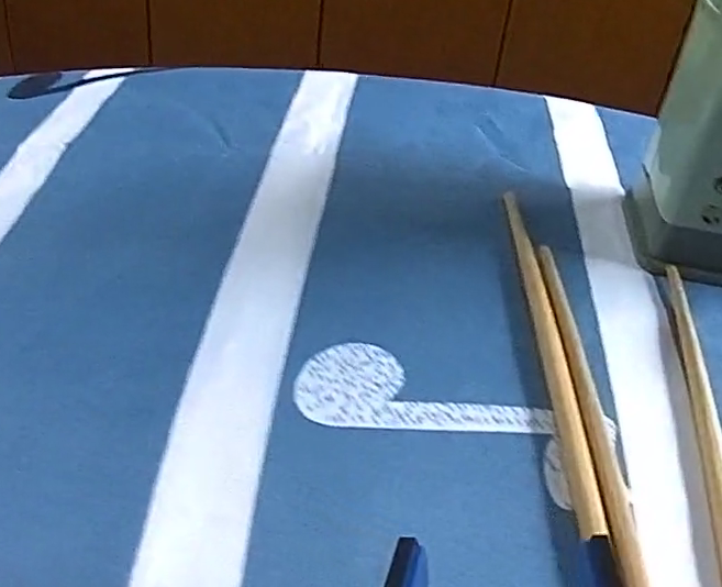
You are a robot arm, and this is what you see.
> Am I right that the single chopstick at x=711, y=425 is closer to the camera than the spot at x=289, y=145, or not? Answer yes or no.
yes
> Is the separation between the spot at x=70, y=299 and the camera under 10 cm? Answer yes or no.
no
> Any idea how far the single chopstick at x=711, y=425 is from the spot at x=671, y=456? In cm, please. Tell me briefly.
Straight-line distance, the single chopstick at x=711, y=425 to the spot at x=671, y=456: 1.7 cm.
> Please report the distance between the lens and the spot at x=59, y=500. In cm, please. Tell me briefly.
Relative to the camera, the spot at x=59, y=500 sits at a depth of 16.2 cm.
